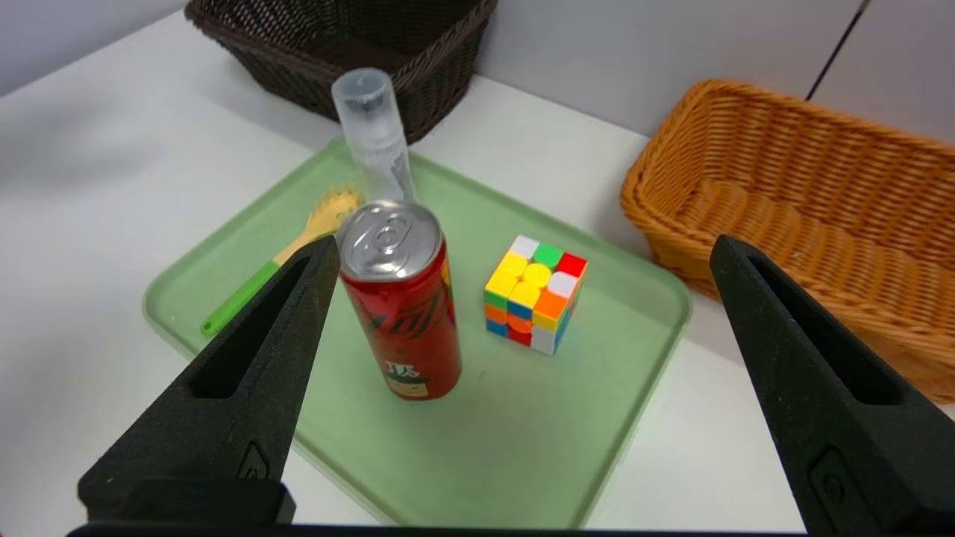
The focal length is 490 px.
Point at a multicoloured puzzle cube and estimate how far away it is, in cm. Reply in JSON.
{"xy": [532, 289], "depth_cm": 33.1}
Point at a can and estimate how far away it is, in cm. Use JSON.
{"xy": [392, 247], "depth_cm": 23.8}
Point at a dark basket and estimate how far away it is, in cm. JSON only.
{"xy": [330, 38], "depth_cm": 62.5}
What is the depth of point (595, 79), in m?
0.502
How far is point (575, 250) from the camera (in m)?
0.422
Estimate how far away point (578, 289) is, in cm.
34.9
